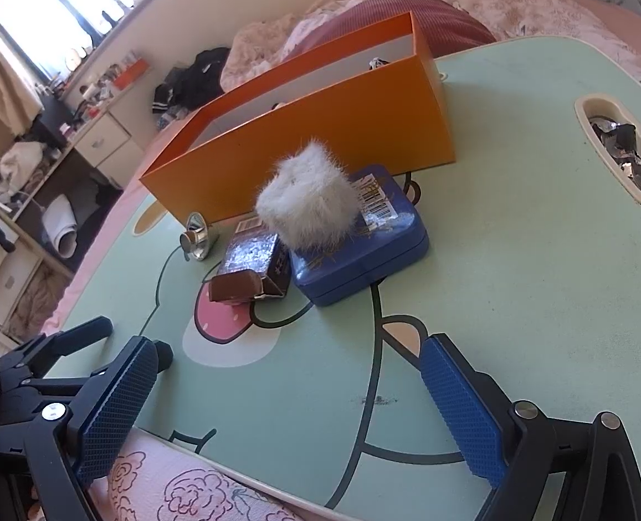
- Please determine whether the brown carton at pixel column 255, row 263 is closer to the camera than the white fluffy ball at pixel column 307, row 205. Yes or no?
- No
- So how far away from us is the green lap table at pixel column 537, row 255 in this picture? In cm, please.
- 12.3 cm.
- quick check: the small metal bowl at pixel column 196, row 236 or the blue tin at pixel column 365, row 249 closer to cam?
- Pretty sure it's the blue tin.
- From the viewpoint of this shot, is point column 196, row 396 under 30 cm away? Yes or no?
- Yes
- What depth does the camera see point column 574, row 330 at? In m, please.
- 0.097 m, roughly.
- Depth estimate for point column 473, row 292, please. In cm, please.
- Point column 473, row 292 sits about 13.0 cm away.
